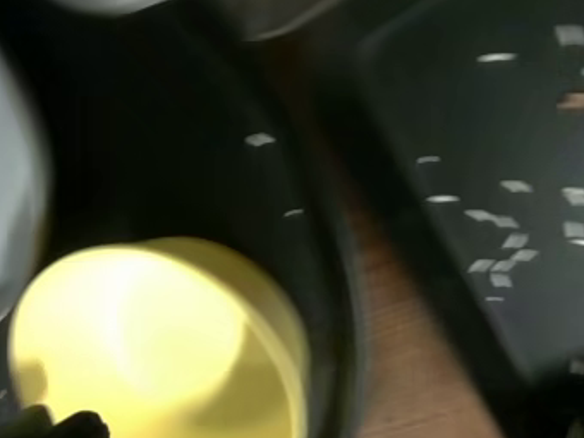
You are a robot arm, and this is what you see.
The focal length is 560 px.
Operator: How far apart are the point at <418, 401> and the point at <213, 200> in real space, point to point?
Robot: That's roughly 12.2 centimetres.
Operator: I'd like the distance from the camera to the point at <224, 382>.
Robot: Around 25.4 centimetres.
Operator: depth of the point at <150, 91>
Robot: Around 22.8 centimetres.
Operator: What is the true 3D distance from the point at <224, 382> to the point at <83, 347>?
Robot: Close to 6.2 centimetres.
Operator: Is the point at <418, 401> less than 15 centimetres out from the lens?
Robot: no
Operator: At what distance from the camera does the point at <213, 200> appear?
Robot: Roughly 23.4 centimetres from the viewpoint.
Operator: Along the viewing direction, how far away is the point at <215, 213>?
Robot: It's 23.5 centimetres away.
Operator: From the point at <215, 213>, how far is the point at <150, 91>?
Robot: roughly 5.5 centimetres
